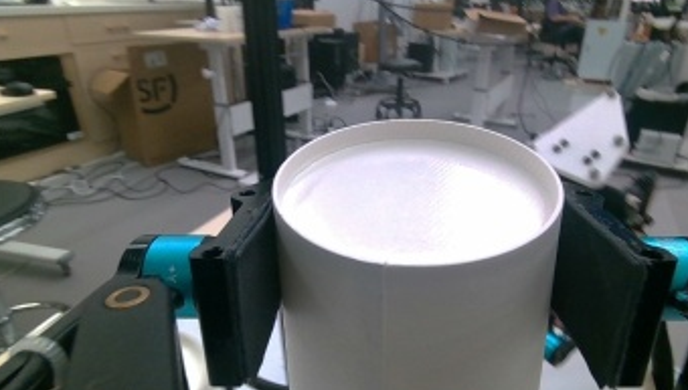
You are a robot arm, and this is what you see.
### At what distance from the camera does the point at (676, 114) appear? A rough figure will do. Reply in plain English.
From where the picture was taken, the point at (676, 114) is about 91 inches away.

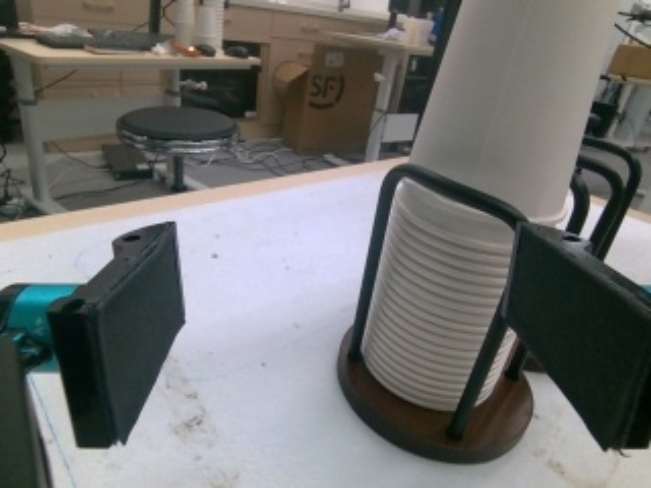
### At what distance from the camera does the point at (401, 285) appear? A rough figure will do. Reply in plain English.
From where the picture was taken, the point at (401, 285) is about 8 inches away.

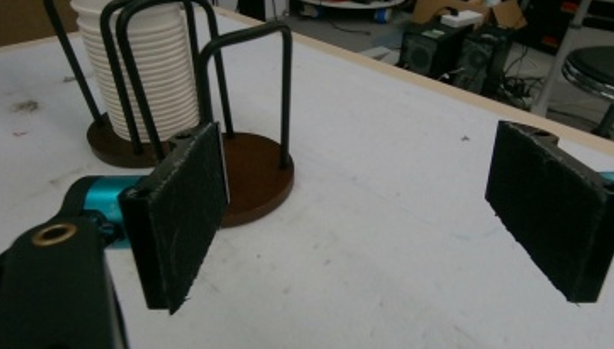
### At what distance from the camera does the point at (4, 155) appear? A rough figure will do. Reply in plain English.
From where the picture was taken, the point at (4, 155) is about 13 inches away.

